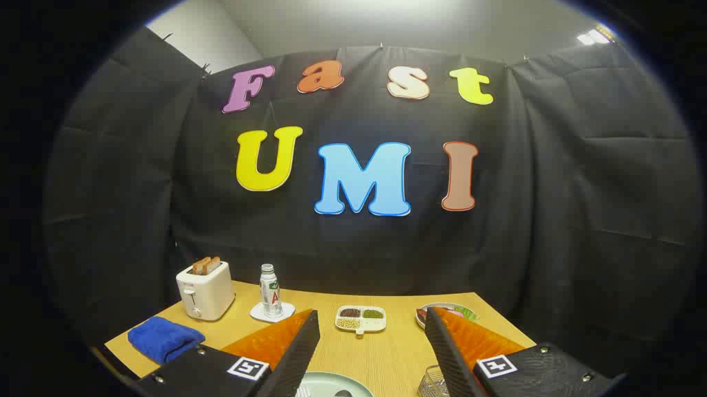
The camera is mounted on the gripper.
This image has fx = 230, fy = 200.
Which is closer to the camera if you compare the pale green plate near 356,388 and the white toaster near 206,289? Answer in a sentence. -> The pale green plate is nearer the lens.
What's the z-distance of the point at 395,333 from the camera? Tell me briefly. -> Somewhere near 52.9 centimeters.
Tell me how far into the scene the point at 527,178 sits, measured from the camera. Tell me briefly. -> About 78.1 centimeters.
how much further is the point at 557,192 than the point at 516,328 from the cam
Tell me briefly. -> Around 21.0 centimeters deeper.
